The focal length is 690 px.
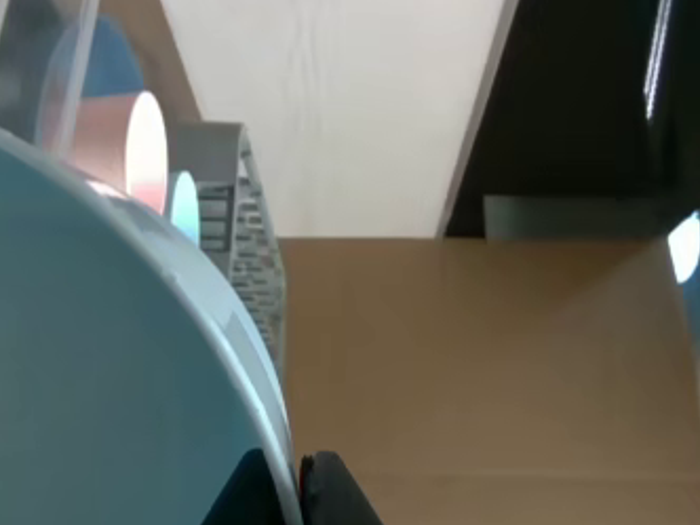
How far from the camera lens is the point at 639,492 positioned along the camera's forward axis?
1143mm

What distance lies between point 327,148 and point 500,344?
0.479 metres

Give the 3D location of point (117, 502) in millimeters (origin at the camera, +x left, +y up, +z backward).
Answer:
(44, -45, -127)

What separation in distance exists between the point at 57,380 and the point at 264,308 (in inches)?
35.00

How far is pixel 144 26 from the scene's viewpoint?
0.635 metres

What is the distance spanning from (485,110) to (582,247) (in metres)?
0.462

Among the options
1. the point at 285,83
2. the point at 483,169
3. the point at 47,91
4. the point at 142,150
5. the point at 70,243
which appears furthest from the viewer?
the point at 483,169

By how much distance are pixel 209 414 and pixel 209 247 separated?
467 mm

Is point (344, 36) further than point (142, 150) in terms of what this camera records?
Yes

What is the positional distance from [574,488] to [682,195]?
0.568 metres

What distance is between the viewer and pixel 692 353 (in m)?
1.214

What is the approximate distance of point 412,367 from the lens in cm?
119.7

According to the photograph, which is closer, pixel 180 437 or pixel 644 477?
pixel 180 437

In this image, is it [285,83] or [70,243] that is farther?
[285,83]

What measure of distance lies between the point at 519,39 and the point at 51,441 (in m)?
0.906

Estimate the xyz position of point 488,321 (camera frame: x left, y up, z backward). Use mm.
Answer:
(-237, -102, -1227)

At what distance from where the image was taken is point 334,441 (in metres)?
1.151

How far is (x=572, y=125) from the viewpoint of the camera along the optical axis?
114.7cm

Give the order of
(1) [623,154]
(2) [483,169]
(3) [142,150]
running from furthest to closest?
(1) [623,154] → (2) [483,169] → (3) [142,150]

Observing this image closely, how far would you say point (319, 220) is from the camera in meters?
1.211

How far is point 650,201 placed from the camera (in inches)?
51.36

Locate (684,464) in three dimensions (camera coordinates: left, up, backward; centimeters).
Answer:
(-53.0, -32.3, -115.7)

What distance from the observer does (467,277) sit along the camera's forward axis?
1251mm
